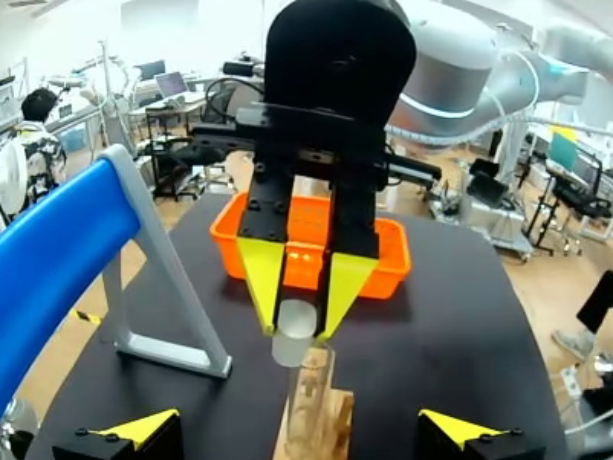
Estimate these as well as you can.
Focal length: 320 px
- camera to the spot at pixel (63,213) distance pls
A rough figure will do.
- 17 cm
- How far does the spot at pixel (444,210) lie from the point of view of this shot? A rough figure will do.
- 226 cm
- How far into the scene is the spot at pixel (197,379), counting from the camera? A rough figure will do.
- 34 cm
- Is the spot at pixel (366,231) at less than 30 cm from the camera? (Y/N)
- Y
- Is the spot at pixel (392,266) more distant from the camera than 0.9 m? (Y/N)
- N
